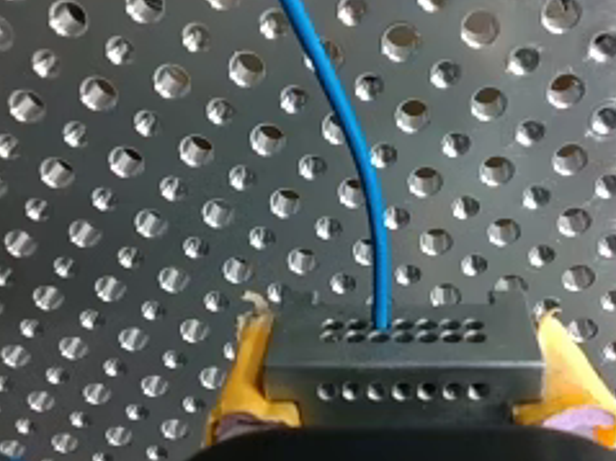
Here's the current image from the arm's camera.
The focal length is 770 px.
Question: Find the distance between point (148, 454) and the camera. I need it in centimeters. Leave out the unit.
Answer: 28.4

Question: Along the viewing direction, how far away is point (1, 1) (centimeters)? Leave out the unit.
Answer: 20.2

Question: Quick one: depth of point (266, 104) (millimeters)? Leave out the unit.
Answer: 208

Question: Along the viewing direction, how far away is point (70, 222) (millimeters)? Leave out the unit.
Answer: 234

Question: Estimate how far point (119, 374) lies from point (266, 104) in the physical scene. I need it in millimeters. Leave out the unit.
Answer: 111

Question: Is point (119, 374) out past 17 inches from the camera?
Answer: No.

